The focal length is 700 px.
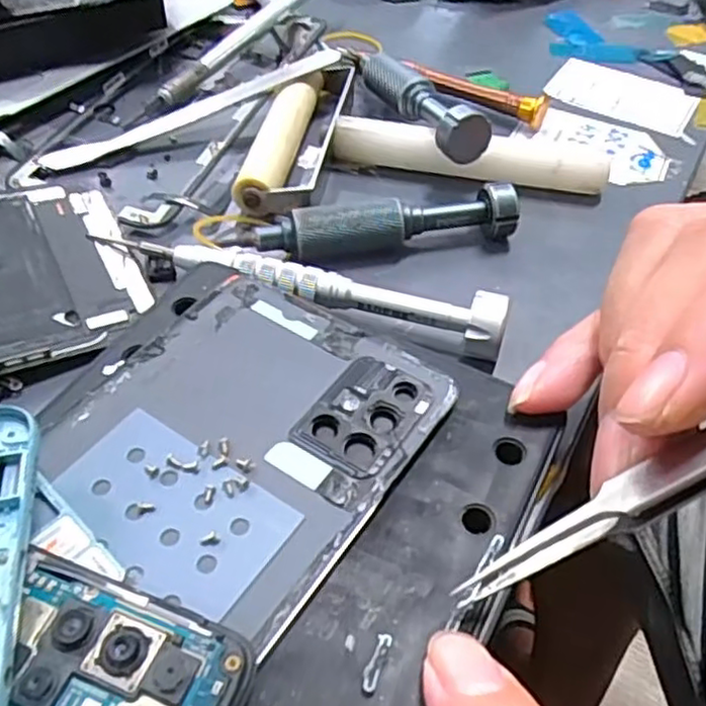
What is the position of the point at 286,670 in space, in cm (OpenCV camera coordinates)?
(-1.2, 5.8, 12.8)

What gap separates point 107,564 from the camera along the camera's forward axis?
138mm

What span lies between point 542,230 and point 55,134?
0.185 meters

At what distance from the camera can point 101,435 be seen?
6.29 inches

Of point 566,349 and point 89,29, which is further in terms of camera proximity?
point 89,29

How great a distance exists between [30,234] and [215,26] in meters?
0.158

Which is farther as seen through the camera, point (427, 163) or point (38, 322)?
point (427, 163)

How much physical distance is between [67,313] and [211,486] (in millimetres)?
81

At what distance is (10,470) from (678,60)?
1.057 feet

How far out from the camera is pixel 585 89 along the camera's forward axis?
0.302 metres

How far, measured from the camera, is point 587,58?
324 millimetres

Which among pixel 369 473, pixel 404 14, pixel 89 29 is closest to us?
pixel 369 473

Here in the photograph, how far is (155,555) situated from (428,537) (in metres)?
0.056

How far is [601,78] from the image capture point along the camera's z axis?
0.309m

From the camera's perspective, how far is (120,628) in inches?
4.81

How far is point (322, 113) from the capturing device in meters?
0.285

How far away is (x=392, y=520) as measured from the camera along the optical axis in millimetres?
150

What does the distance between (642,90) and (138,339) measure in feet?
0.807

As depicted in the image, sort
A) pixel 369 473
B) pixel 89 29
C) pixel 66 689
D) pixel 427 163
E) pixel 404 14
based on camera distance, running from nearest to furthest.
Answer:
pixel 66 689 → pixel 369 473 → pixel 427 163 → pixel 89 29 → pixel 404 14

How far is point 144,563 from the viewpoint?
0.458 ft

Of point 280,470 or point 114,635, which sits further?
point 280,470

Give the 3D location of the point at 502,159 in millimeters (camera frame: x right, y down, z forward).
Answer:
(52, -68, 247)

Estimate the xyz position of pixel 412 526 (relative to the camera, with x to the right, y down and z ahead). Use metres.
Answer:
(0.013, 0.037, 0.149)
